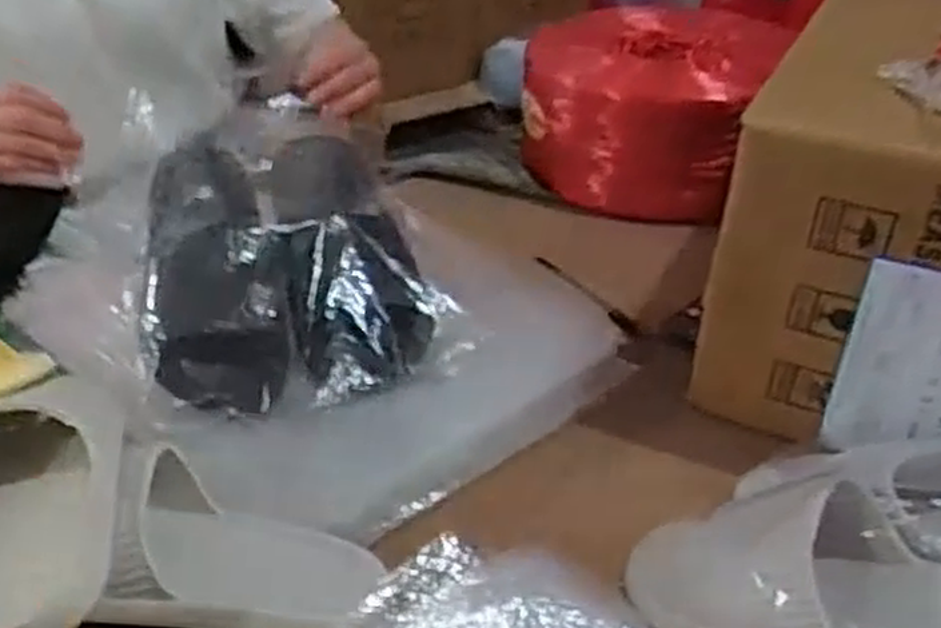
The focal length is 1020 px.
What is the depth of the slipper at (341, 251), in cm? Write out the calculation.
Edges: (316, 134), (380, 391)
Actual size across the line of sight ≈ 21.3 cm
Size in the image = √((380 − 316)² + (391 − 134)²) = 265 px
Distance from the camera = focal length × actual size ÷ size in the image = 1020 × 21.3 ÷ 265 = 82.0 cm
